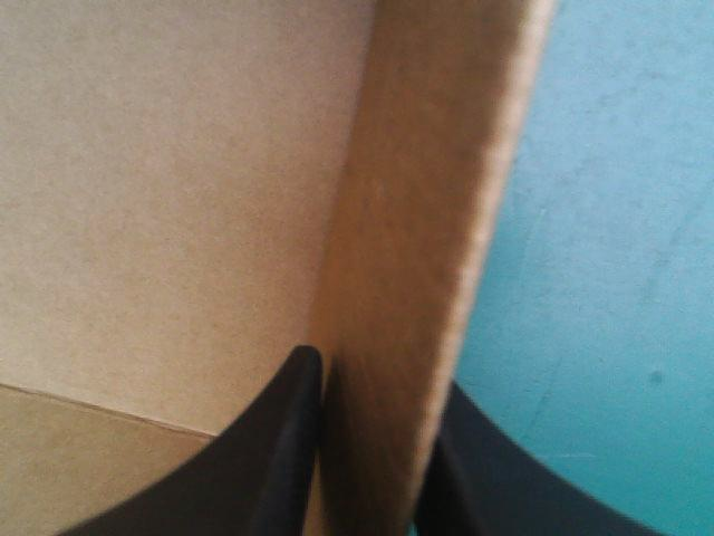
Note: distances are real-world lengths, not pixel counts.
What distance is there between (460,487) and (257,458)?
0.03 metres

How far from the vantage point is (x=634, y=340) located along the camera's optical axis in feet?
0.61

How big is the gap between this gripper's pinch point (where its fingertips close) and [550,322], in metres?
0.09

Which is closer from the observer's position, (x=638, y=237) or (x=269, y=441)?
(x=269, y=441)

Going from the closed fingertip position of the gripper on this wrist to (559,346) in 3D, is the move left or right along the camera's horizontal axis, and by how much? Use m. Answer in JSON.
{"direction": "right", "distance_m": 0.068}

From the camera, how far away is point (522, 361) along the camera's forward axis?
0.627 feet

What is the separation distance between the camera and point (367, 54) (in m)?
0.17

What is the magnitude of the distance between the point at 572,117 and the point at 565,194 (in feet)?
0.08

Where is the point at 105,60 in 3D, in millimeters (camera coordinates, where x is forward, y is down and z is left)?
(181, -59, 81)

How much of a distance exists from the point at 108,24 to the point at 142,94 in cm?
2.4

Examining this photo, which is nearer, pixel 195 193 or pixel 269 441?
pixel 269 441

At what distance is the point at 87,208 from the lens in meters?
0.19

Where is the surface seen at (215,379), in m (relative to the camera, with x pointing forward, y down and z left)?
(0.201, 0.050, 0.051)

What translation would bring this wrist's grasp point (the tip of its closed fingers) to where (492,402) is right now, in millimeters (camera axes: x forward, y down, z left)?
(73, 25, -47)

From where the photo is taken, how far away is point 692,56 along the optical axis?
0.17 meters

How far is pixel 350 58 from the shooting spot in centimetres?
17.4

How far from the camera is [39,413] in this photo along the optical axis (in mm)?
200

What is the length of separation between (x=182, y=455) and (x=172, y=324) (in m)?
0.04

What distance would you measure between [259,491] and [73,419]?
162 millimetres

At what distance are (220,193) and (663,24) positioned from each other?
14.7cm

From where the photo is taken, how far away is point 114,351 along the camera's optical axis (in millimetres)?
203

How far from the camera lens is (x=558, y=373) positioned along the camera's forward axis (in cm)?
19.1

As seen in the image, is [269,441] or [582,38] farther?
[582,38]

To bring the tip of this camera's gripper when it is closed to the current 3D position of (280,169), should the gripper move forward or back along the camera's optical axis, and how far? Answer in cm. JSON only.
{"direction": "forward", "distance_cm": 6.1}

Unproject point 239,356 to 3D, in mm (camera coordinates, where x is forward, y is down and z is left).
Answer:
(199, 41, 42)
